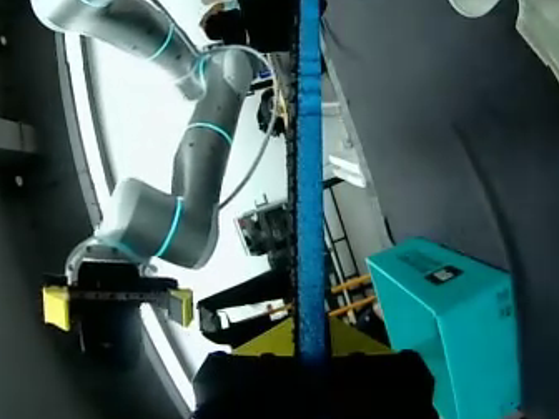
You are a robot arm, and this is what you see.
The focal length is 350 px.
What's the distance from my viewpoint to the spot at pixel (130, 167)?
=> 3.204m
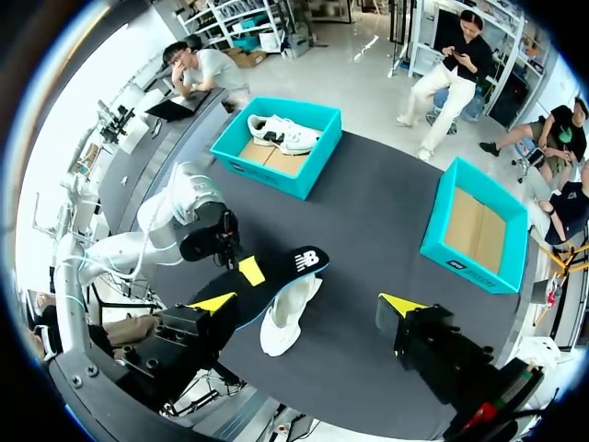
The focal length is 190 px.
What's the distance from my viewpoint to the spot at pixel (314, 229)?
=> 0.592m
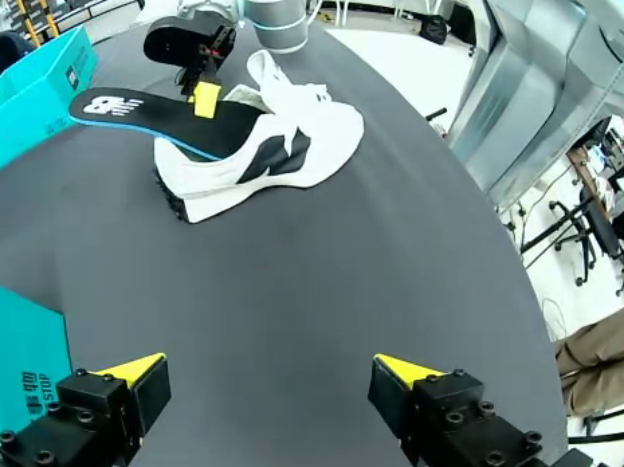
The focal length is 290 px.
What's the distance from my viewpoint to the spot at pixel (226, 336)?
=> 0.270m
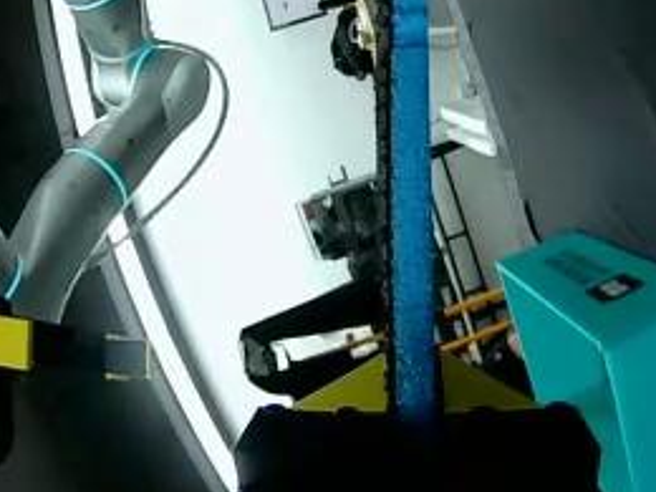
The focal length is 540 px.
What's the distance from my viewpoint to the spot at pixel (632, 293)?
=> 0.512m
